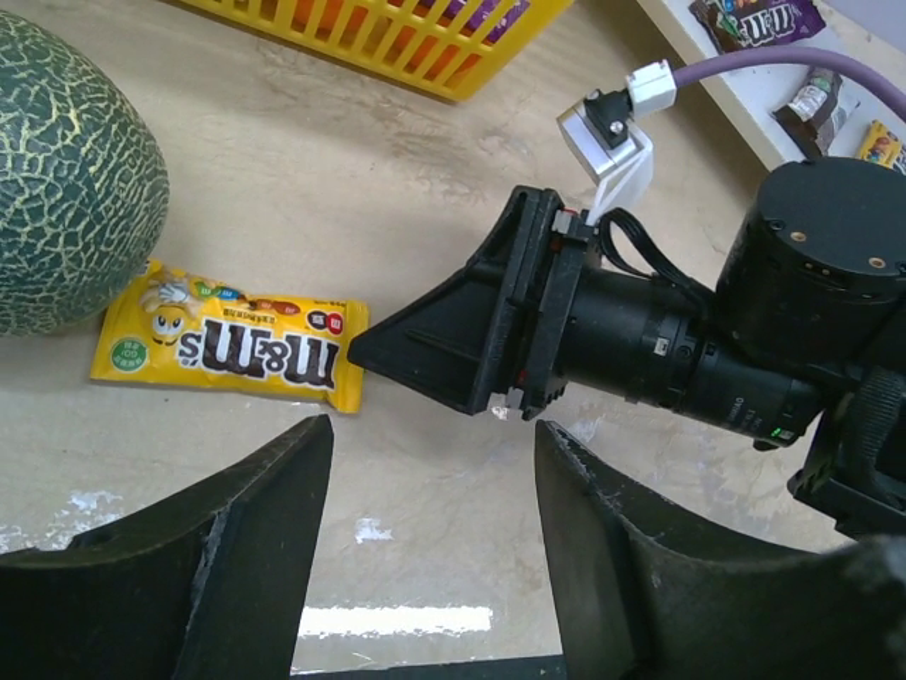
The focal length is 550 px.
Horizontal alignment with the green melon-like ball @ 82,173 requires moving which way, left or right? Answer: left
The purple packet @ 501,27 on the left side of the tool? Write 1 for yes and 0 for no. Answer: 0
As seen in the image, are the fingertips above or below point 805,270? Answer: below
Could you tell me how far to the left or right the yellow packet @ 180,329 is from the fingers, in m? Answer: left by 0.128
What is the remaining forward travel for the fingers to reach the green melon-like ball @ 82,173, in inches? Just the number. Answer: 3.4
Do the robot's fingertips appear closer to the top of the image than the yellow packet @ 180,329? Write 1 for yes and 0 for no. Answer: 0
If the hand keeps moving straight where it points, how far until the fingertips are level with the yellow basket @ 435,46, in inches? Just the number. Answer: 10.7
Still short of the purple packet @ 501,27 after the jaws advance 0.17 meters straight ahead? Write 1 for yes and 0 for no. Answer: 1
